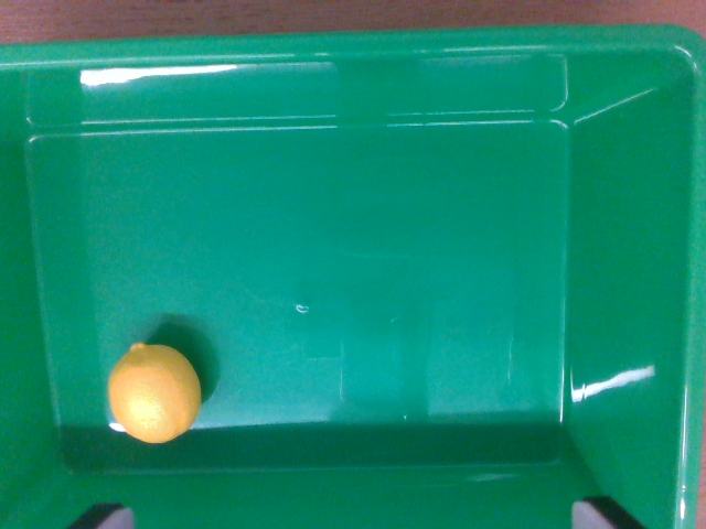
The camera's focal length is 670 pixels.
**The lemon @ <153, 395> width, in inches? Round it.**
2 inches

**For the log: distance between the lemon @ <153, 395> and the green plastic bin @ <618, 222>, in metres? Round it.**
0.28 metres

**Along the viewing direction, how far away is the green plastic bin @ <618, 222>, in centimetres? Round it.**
37 centimetres

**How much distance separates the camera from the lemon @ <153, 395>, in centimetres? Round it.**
40 centimetres

